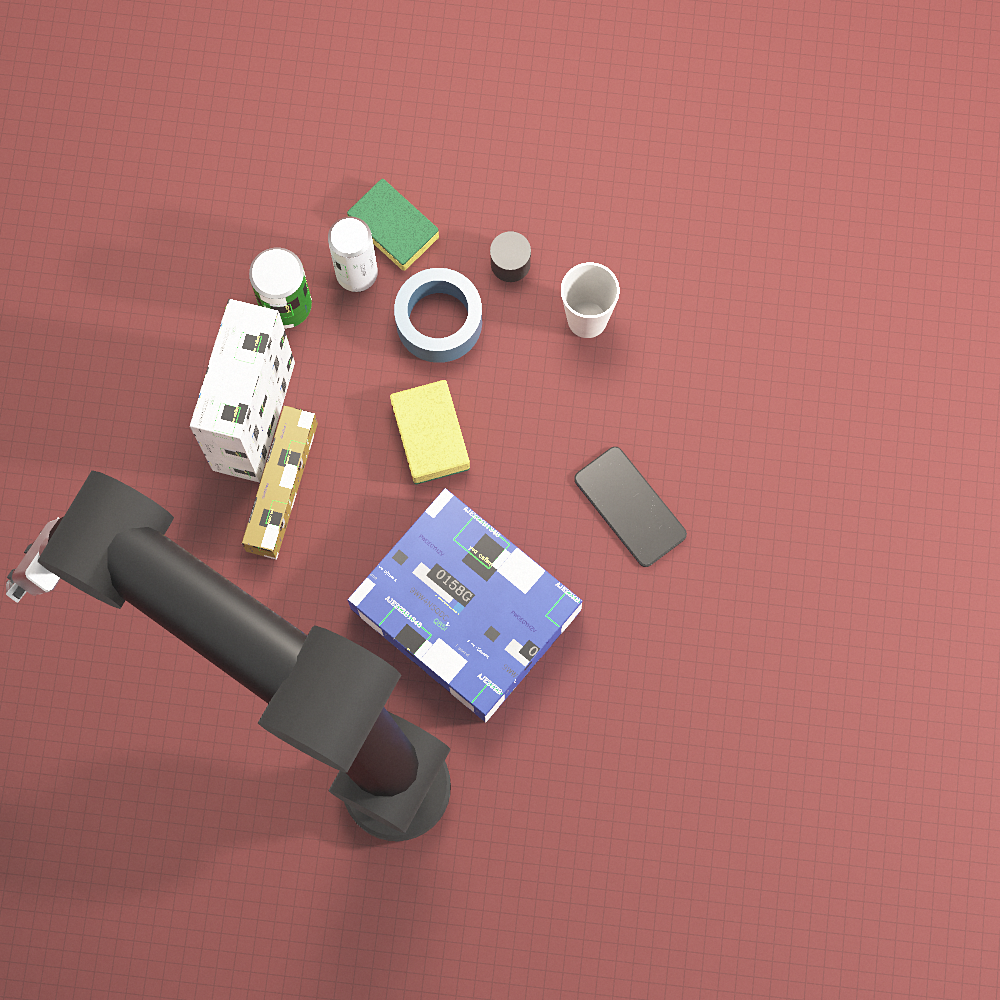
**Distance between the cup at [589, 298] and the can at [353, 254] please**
0.31 meters

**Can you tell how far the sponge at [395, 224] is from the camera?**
2.84 meters

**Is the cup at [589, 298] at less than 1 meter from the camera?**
No

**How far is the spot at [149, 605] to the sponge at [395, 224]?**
0.79 meters

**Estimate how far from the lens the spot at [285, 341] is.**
2.73 meters

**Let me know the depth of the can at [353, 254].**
2.72 meters

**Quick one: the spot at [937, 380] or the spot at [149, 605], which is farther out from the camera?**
The spot at [937, 380]

